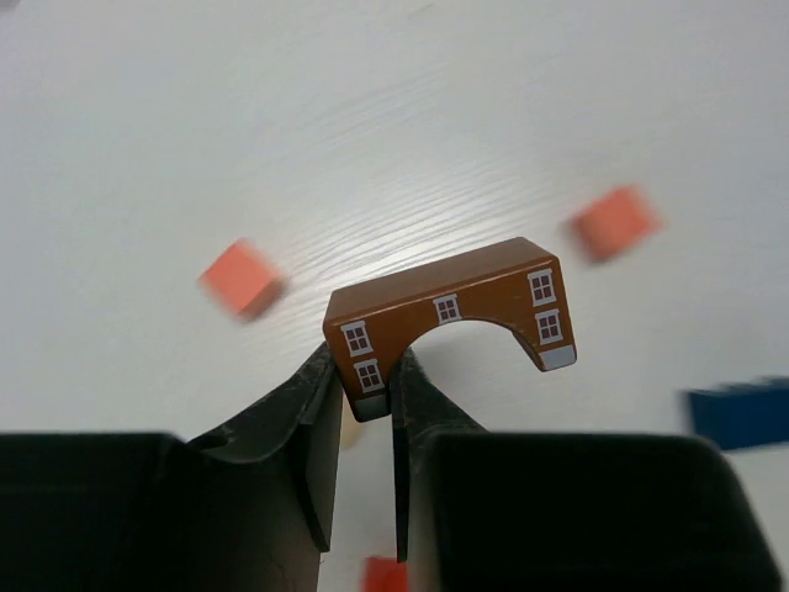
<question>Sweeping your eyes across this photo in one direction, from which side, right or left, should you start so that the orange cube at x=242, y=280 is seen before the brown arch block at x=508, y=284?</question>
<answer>left</answer>
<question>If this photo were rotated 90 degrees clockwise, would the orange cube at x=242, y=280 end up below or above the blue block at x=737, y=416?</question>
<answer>above</answer>
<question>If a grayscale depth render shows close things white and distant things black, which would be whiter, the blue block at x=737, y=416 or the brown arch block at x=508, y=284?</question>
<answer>the brown arch block</answer>
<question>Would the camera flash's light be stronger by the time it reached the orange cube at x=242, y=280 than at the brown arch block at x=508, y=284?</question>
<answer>no</answer>
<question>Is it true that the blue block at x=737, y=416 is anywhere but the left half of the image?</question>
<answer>yes</answer>
